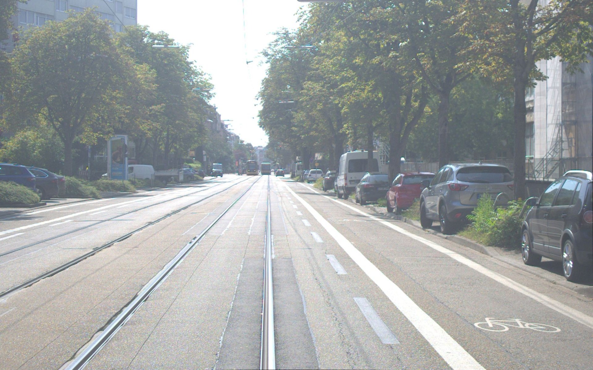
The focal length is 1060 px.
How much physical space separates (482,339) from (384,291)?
3.55m

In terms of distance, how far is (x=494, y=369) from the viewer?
8.02m

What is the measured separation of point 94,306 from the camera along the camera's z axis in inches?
444

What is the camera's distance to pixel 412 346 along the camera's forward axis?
900cm

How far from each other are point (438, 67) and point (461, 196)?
357 inches

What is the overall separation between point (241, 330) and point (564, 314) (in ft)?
12.4

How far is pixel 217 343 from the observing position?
9052mm

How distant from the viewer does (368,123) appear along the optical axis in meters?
61.8

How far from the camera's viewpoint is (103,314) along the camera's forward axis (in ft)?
35.2

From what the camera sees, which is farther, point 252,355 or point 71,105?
point 71,105

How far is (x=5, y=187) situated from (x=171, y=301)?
2803 cm

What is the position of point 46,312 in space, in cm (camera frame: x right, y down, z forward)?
(-253, 133, 1076)

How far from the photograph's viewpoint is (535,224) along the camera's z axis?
17161 mm

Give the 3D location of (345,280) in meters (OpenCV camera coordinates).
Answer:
(0.68, 1.31, 14.03)

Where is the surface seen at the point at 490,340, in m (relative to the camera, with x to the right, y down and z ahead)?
(1.71, 1.38, 9.24)

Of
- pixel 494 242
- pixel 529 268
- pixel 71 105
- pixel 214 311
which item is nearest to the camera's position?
pixel 214 311

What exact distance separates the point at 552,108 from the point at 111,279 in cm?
5269

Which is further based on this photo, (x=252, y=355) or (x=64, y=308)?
(x=64, y=308)

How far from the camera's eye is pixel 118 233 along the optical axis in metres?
22.9

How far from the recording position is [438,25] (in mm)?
31625

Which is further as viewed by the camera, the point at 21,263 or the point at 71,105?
the point at 71,105

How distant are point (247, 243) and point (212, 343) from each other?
36.9 feet

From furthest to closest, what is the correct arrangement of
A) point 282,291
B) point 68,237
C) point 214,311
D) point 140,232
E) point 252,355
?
point 140,232
point 68,237
point 282,291
point 214,311
point 252,355
